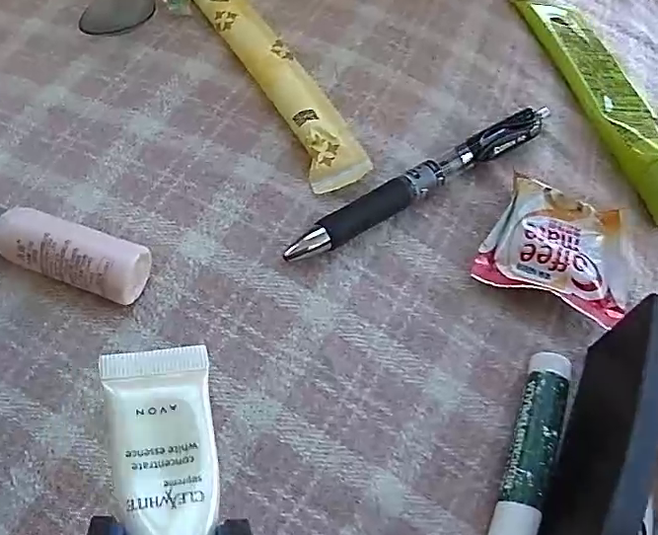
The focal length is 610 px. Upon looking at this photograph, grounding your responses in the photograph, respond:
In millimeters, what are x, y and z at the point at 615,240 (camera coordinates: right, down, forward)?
(122, -16, 237)

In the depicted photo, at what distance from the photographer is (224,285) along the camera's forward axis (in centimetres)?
20.7

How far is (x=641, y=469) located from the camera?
14.9 cm

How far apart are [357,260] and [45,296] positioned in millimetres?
111

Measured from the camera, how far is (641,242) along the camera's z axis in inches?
9.75

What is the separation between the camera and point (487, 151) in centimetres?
24.4

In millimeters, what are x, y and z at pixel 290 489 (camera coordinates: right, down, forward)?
(-10, 68, 178)

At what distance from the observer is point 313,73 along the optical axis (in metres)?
0.261

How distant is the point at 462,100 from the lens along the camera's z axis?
0.267 meters

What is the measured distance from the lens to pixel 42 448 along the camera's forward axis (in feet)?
0.561

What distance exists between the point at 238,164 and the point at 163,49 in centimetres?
7.6

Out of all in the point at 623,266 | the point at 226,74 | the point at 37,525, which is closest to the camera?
the point at 37,525

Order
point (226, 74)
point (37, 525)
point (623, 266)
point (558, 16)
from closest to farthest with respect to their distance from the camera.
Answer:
point (37, 525) → point (623, 266) → point (226, 74) → point (558, 16)

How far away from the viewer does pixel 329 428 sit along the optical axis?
7.44 inches

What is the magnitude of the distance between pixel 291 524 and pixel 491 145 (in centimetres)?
16.7

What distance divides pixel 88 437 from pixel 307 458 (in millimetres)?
70

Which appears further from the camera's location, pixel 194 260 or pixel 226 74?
pixel 226 74

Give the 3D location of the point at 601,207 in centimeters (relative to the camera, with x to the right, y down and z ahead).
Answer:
(12.2, -3.0, 25.1)

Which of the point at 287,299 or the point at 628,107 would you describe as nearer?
the point at 287,299

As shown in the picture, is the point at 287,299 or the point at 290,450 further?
the point at 287,299

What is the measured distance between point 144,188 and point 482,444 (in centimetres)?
15.2

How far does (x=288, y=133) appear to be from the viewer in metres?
0.242

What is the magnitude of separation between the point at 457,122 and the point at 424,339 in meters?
0.104
